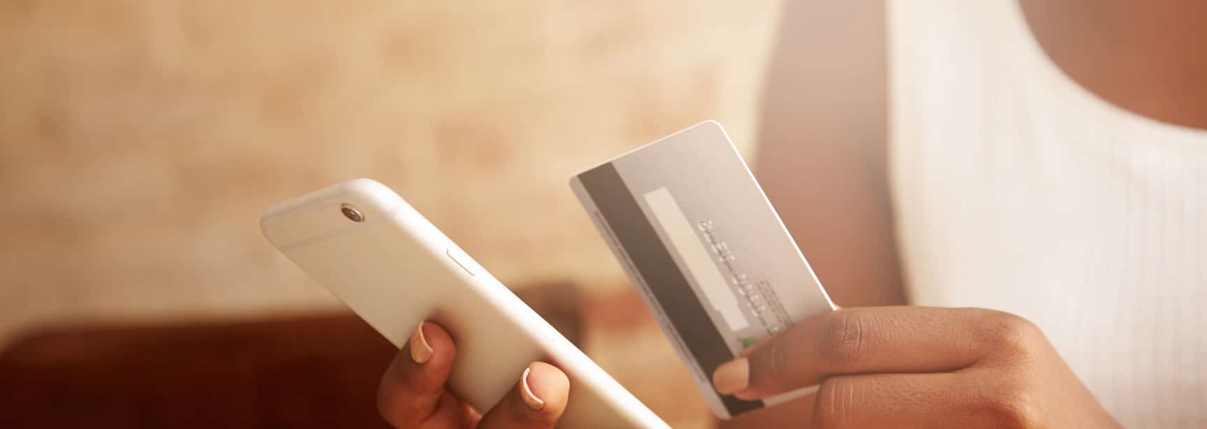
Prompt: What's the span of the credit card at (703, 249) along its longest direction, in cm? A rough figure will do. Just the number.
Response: 8

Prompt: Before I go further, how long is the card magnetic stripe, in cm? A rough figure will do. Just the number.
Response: 9

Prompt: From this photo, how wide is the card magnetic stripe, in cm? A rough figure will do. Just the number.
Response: 1

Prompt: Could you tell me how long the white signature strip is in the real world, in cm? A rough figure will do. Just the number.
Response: 5

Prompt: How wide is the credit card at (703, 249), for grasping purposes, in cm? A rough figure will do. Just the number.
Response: 4

